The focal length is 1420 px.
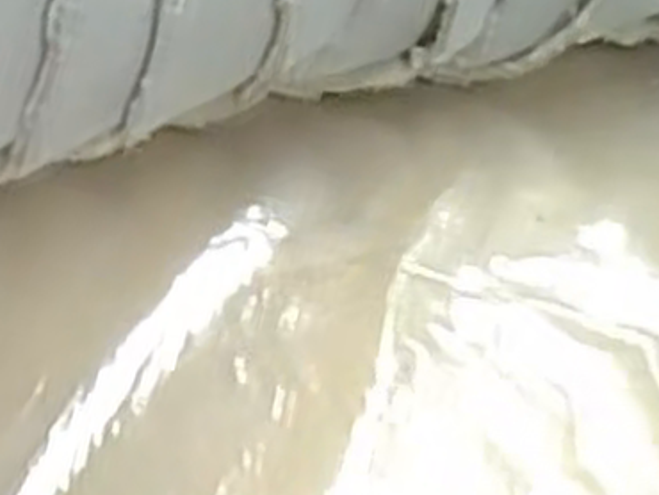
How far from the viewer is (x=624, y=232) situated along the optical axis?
1.509 feet

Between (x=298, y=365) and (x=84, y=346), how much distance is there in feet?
0.207

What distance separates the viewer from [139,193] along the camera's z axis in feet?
1.525

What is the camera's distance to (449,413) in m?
0.409

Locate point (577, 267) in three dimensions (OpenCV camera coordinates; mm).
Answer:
(79, 6, 449)

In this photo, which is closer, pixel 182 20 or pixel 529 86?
pixel 182 20

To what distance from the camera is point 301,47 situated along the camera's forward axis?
0.445 m

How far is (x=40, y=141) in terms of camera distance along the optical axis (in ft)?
1.422

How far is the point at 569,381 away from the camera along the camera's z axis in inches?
16.51

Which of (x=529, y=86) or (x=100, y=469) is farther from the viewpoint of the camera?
(x=529, y=86)

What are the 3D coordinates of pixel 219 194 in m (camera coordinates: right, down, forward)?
(-0.036, -0.017, 0.467)

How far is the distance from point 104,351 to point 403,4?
0.464 feet

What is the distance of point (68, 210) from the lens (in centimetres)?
46.0

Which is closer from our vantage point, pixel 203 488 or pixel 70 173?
pixel 203 488

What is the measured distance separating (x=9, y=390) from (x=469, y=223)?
6.04 inches

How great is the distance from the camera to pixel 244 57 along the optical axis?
44.0 centimetres

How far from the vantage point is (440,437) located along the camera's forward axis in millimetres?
403

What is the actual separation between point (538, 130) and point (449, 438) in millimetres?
135

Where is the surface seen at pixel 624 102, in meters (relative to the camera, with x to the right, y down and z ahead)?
(0.104, -0.051, 0.501)

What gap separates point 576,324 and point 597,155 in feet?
0.255

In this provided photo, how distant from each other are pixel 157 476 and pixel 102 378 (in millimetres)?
33
